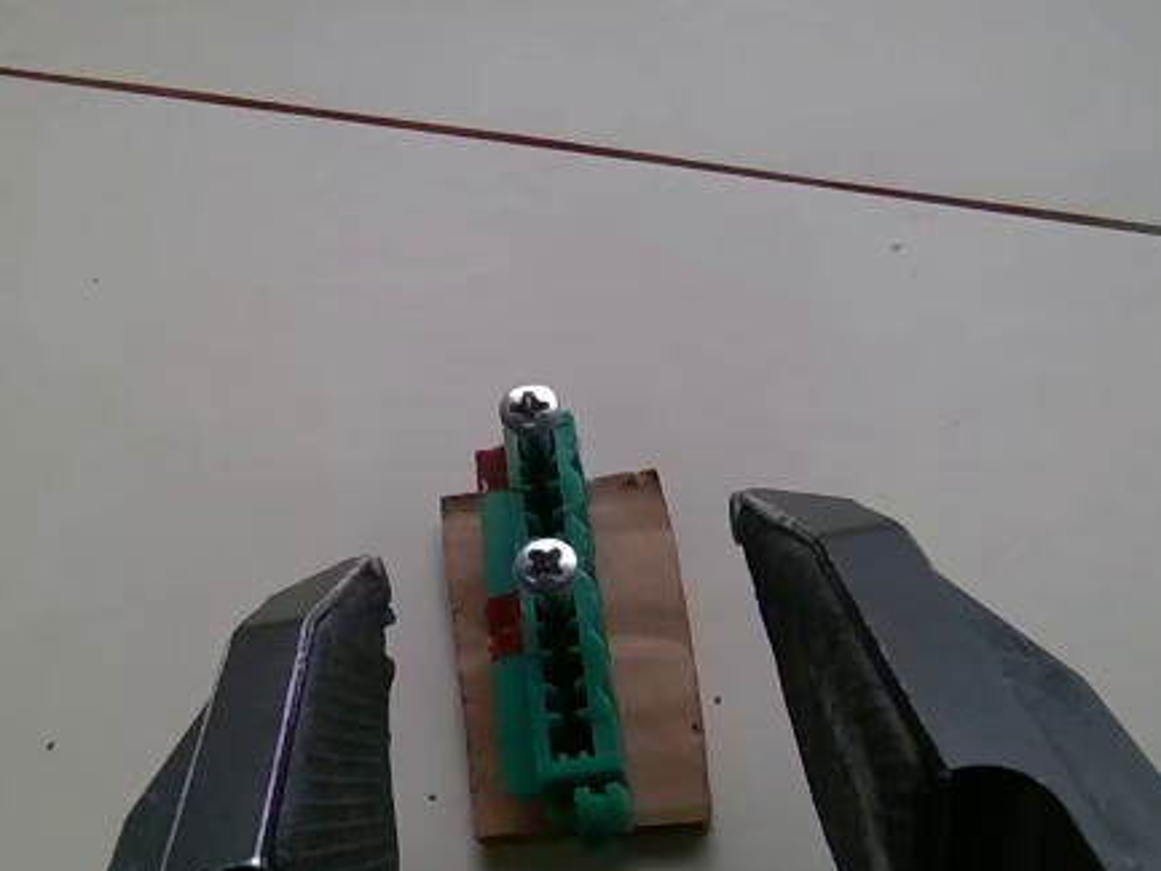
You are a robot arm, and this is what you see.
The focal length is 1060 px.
Q1. I need the 3D location of the small screw in the camera's coordinate frame (x right, y down, z forward). What is it in centimetres?
A1. (0.9, 0.4, 11.1)

